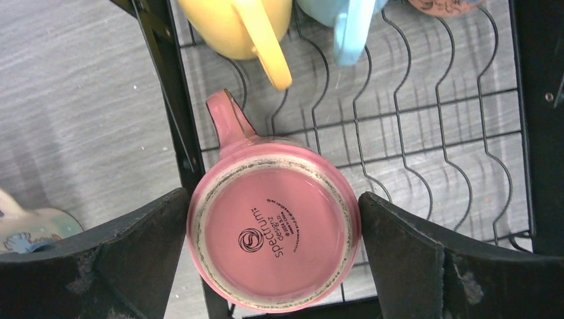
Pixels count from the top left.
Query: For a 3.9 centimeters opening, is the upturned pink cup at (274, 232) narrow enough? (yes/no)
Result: no
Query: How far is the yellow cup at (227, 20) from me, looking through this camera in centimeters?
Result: 16.5 centimeters
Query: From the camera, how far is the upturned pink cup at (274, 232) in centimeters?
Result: 13.0 centimeters
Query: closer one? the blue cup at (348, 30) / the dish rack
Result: the blue cup
